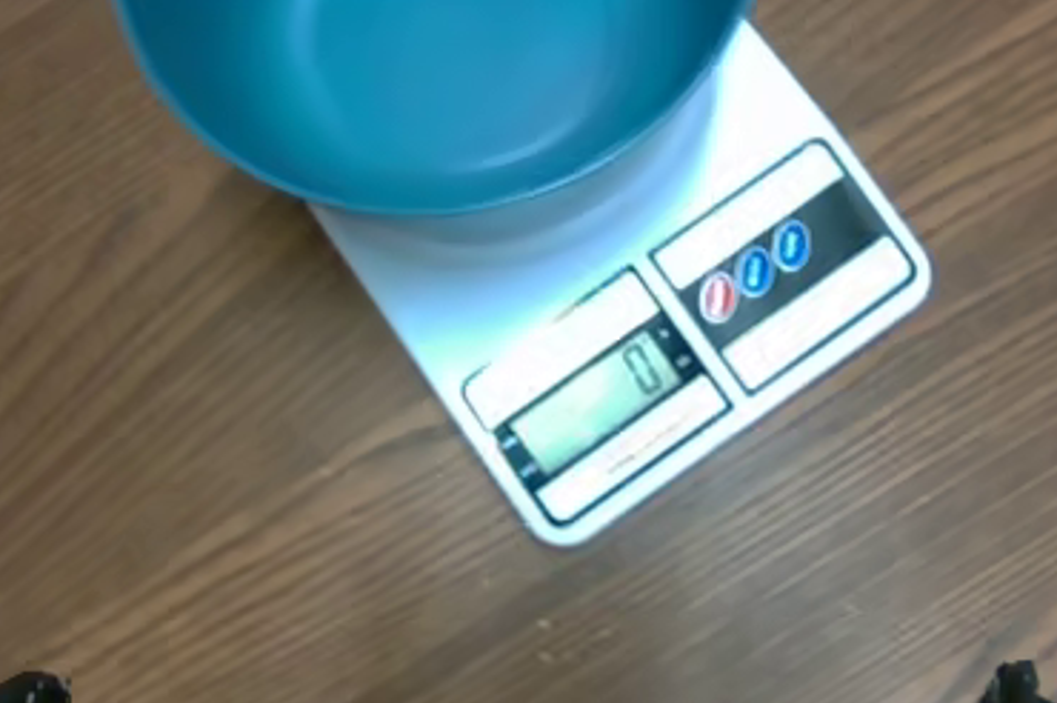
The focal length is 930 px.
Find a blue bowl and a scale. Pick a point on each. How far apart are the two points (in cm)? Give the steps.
Blue bowl: pixel (418, 41), depth ≈ 28.9 cm
Scale: pixel (627, 310), depth ≈ 29.1 cm
Offset in the image plane ≈ 10.6 cm
Depth offset = 29.1 − 28.9 = 0.2 cm
Total distance = √(offset in the image plane² + depth offset²) = √(10.6² + 0.2²) = 10.6 cm
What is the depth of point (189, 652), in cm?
30.7
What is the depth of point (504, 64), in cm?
28.8
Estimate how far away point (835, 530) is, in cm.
29.7
